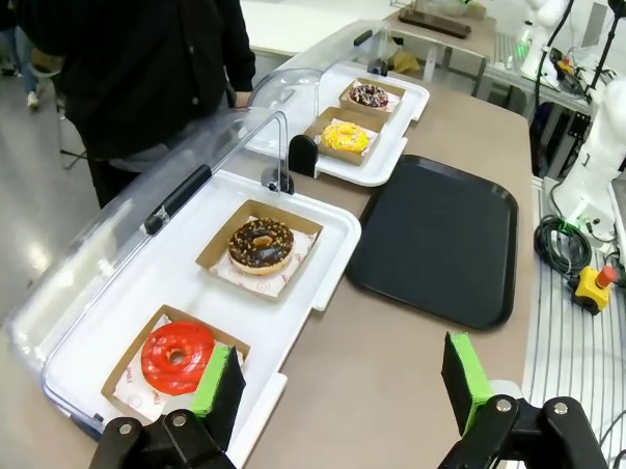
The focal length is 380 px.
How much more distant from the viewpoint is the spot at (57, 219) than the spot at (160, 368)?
118.3 cm
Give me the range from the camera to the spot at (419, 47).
199.4 cm
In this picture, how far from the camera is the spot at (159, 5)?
47.6 cm
